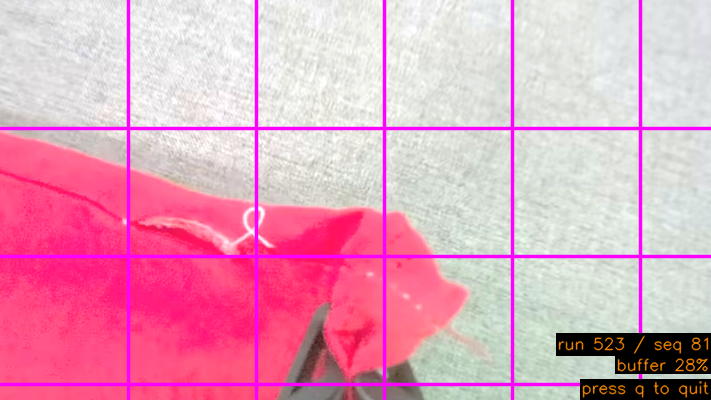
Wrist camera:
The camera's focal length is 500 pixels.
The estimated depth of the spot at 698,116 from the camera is 18 cm.
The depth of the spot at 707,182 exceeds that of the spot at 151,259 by 4 cm.
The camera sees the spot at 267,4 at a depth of 17 cm.
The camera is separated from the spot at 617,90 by 18 cm.
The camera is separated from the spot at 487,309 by 15 cm.
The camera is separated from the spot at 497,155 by 16 cm.
